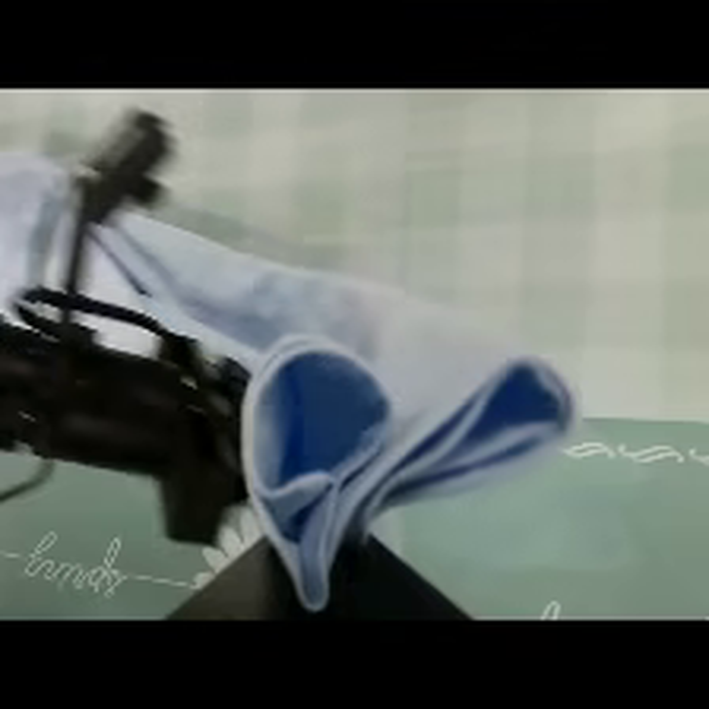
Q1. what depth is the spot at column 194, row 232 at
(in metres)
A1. Around 0.544 m.

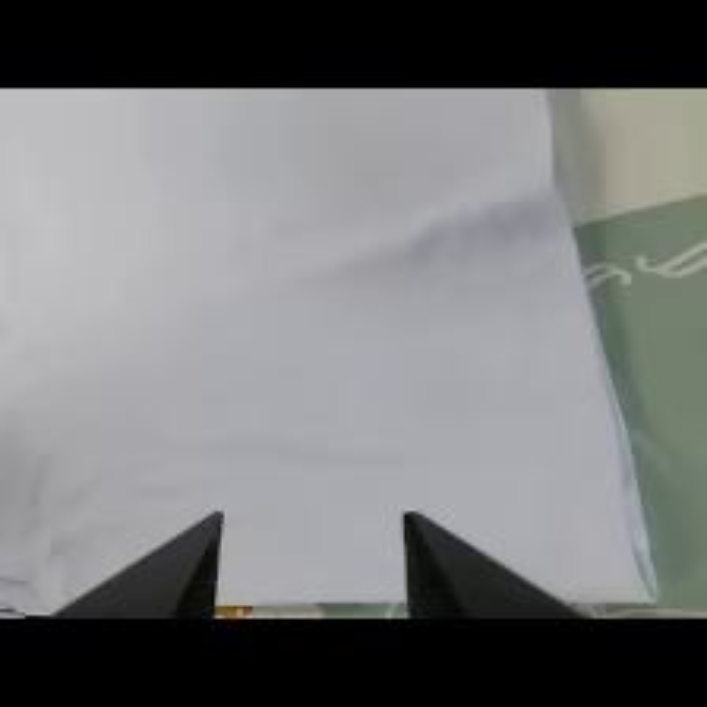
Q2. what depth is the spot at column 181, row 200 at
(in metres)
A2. Around 0.361 m.

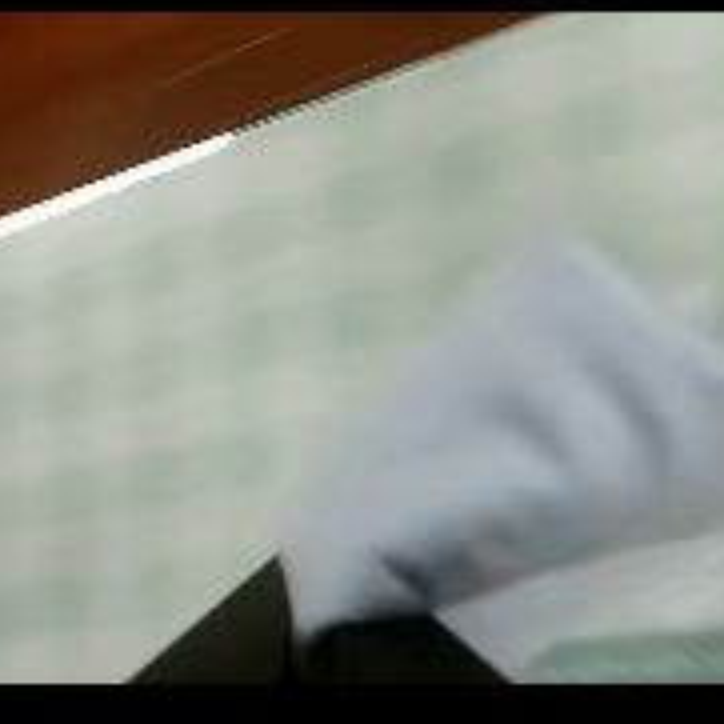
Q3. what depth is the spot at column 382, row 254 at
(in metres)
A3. Around 0.593 m.

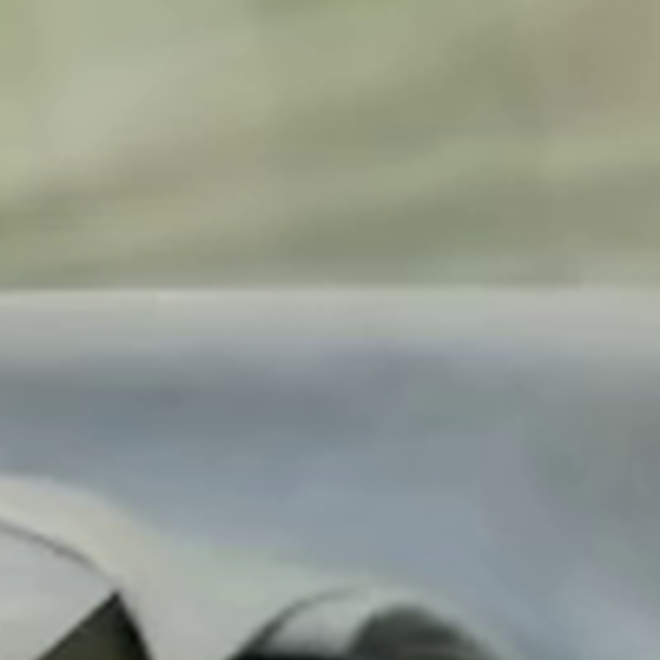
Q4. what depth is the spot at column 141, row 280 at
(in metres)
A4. Around 0.224 m.

